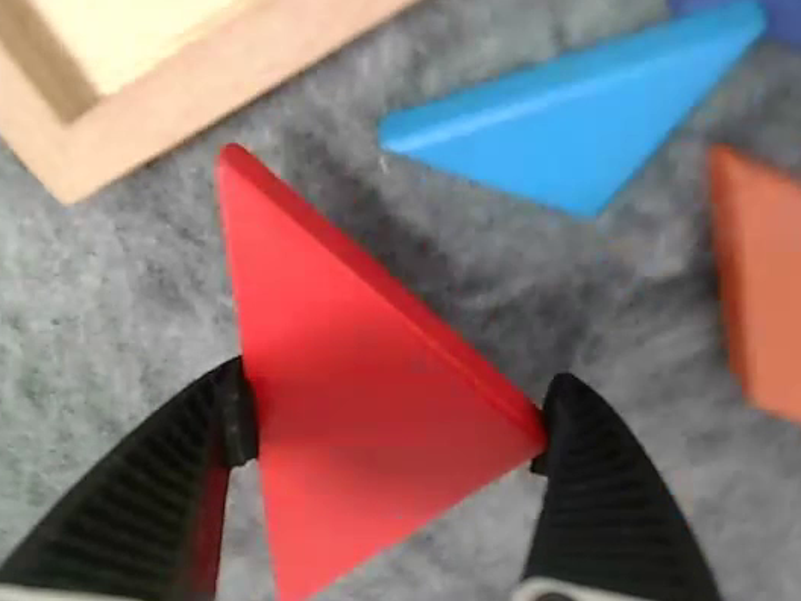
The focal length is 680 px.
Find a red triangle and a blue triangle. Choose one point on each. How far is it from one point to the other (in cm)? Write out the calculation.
Red triangle: at (345, 354), depth ~ 10.6 cm
Blue triangle: at (587, 116), depth ~ 9.1 cm
Gap across the image ~ 4.7 cm
Depth gap = 10.6 - 9.1 = 1.5 cm
Distance = sqrt(gap across the image**2 + depth gap**2) = sqrt(4.7**2 + 1.5**2) = 4.9 cm
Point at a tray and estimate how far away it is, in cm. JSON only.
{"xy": [147, 110], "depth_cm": 9.7}
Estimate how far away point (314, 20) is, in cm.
9.0
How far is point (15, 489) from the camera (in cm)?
15.5
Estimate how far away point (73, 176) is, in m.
0.103
